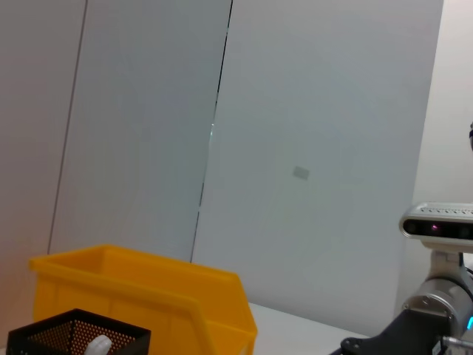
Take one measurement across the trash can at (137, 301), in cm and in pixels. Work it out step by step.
Physical span: about 24.5 cm
Opposite edges: (36, 278), (255, 328)
Span in pixels = sqrt((255 - 36)^2 + (328 - 278)^2) = 225 px
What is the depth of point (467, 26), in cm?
220.1
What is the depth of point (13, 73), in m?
0.477
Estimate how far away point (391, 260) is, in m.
0.812
